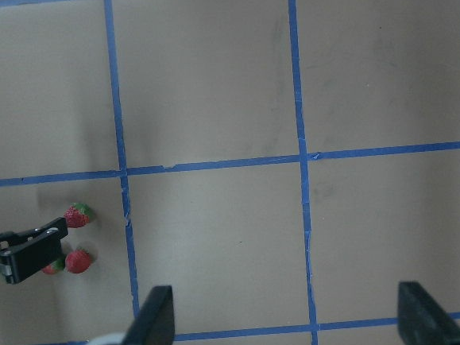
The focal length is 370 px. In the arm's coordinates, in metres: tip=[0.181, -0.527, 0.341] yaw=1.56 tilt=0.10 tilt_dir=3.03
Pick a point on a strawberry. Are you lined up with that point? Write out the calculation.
Strawberry: at (78, 261)
Going straight down, the gripper lands at: (264, 201)
Error right in the image ≈ -0.246 m
Error up in the image ≈ -0.070 m
Image right, in the arm's axes = (cos(yaw), sin(yaw)) = (cos(1.56), sin(1.56)) = (0.011, 1.000)
Image up, in the arm's axes = (-sin(yaw), cos(yaw)) = (-1.000, 0.011)
Move = error right × image right + error up × image up = -0.246 × (0.011, 1.000) + (-0.070) × (-1.000, 0.011) = (0.067, -0.247) m
Target = tip + move = (0.181, -0.527) + (0.067, -0.247) = (0.248, -0.774) m
Distance to move = √(0.067² + (-0.247)²) = 0.256 m
Lined up (within 0.02 m)? 0.256 ≥ 0.02, so no
